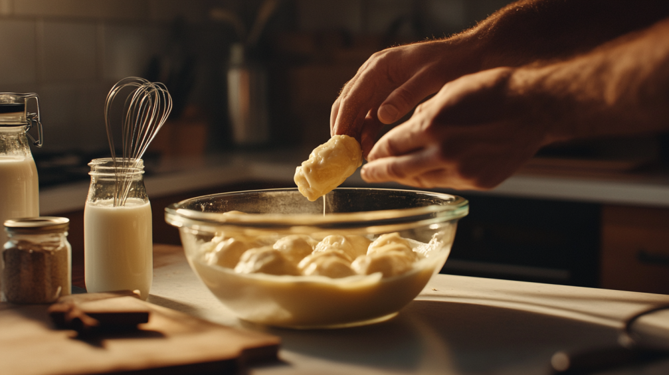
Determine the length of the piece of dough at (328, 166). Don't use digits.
seventy-three millimetres
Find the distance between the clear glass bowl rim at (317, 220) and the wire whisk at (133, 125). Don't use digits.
two hundred ninety millimetres
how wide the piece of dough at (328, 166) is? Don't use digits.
forty-one millimetres
